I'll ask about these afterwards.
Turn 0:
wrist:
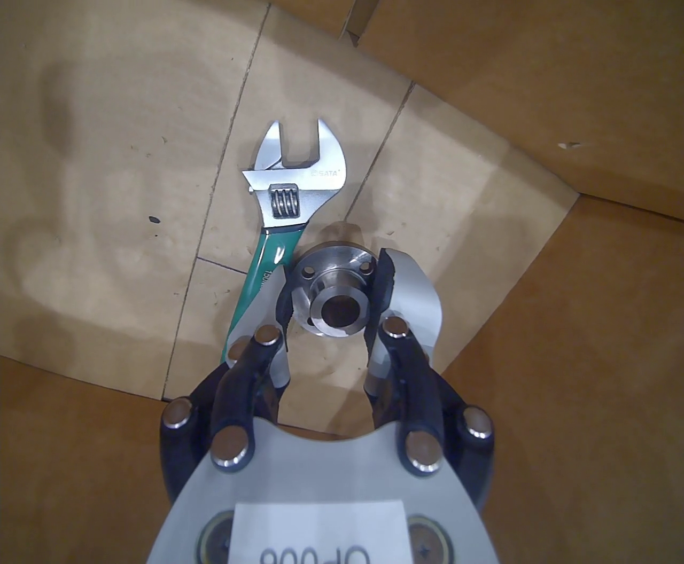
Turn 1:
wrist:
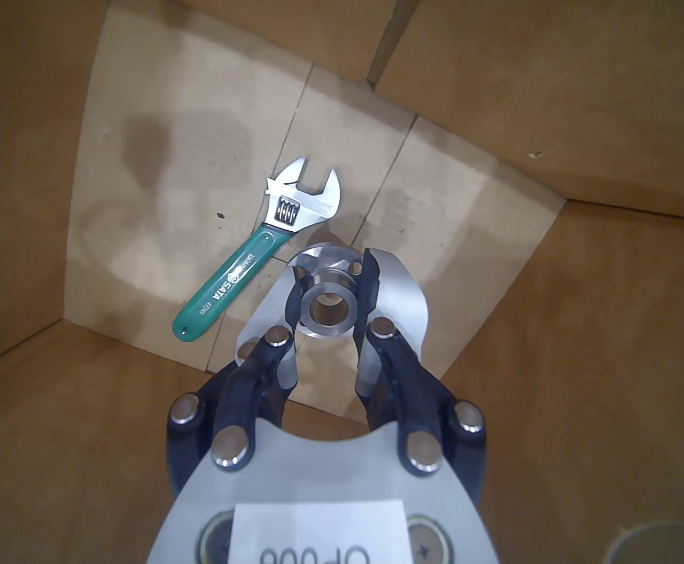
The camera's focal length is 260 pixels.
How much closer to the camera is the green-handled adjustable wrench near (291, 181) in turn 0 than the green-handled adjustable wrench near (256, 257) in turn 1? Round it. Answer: 5 cm
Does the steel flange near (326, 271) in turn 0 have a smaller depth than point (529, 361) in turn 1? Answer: Yes
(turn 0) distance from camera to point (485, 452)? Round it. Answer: 6 cm
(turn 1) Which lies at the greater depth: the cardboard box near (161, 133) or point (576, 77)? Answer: The cardboard box near (161, 133)
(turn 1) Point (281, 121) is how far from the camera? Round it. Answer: 14 cm
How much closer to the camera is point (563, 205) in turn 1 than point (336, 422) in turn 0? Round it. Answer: 4 cm
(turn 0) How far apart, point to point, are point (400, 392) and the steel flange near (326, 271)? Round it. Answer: 6 cm
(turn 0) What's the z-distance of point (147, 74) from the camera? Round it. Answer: 9 cm
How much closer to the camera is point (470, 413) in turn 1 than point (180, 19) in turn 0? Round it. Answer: 2 cm
